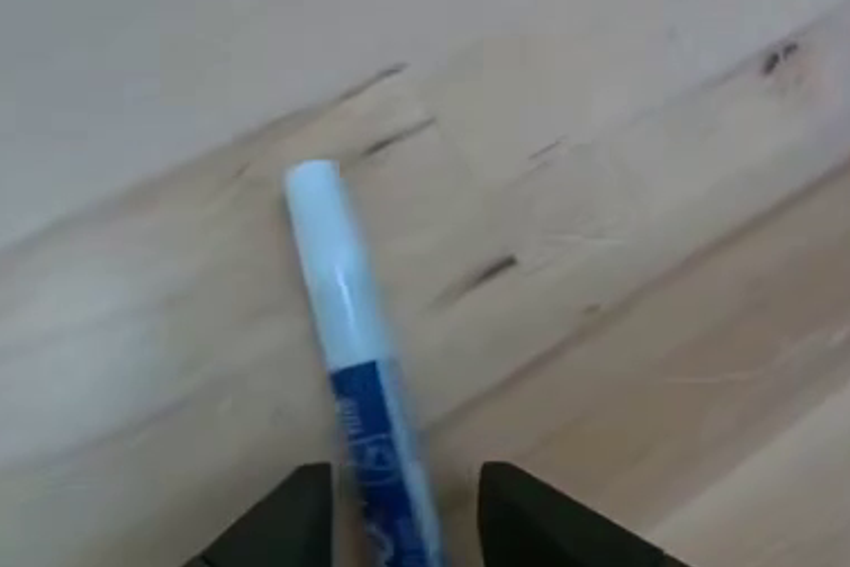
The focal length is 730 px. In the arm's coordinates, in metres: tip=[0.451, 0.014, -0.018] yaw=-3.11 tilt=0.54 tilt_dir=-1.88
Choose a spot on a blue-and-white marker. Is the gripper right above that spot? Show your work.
Blue-and-white marker: pixel (374, 502)
Going straight down, the gripper lands at: (411, 500)
Error right in the picture ≈ -0.009 m
Error up in the picture ≈ 0.000 m
Picture right, in the arm's axes = (cos(yaw), sin(yaw)) = (cos(-3.11), sin(-3.11)) = (-1.000, -0.032)
Picture up, in the arm's axes = (-sin(yaw), cos(yaw)) = (0.032, -1.000)
Move = error right × picture right + error up × picture up = -0.009 × (-1.000, -0.032) + 0.000 × (0.032, -1.000) = (0.009, 0.000) m
Goal = tip + move = (0.451, 0.014) + (0.009, 0.000) = (0.460, 0.014) m
Length of the move = √(0.009² + 0.000²) = 0.009 m
Lined up (within 0.02 m)? 0.009 < 0.02, so yes
